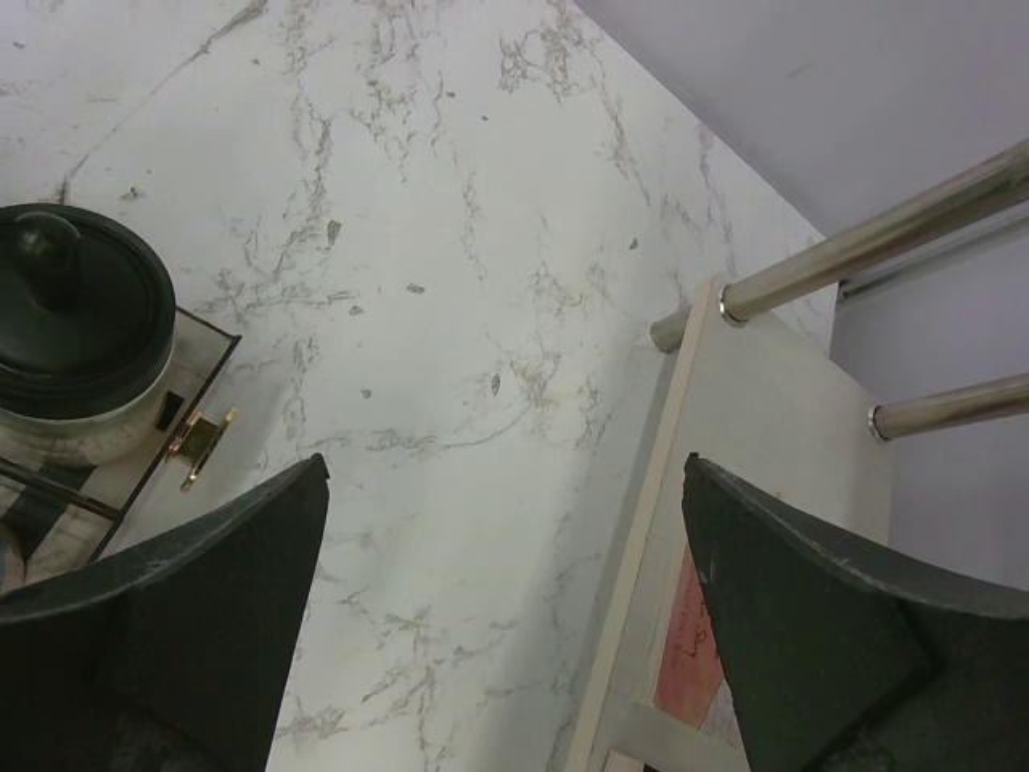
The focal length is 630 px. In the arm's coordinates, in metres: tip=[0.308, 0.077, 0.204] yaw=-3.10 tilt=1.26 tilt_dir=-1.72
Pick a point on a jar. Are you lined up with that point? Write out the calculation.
Jar: pixel (87, 293)
Going straight down, the gripper lands at: (315, 546)
Error right in the picture ≈ -0.099 m
Error up in the picture ≈ 0.058 m
Picture right, in the arm's axes = (cos(yaw), sin(yaw)) = (cos(-3.10), sin(-3.10)) = (-0.999, -0.042)
Picture up, in the arm's axes = (-sin(yaw), cos(yaw)) = (0.042, -0.999)
Move = error right * picture right + error up * picture up = -0.099 * (-0.999, -0.042) + 0.058 * (0.042, -0.999) = (0.101, -0.054) m
New position = tip + move = (0.308, 0.077) + (0.101, -0.054) = (0.409, 0.023) m
Length of the move = sqrt(0.101^2 + (-0.054)^2) = 0.115 m
Lined up (within 0.02 m)? 0.115 >= 0.02, so no
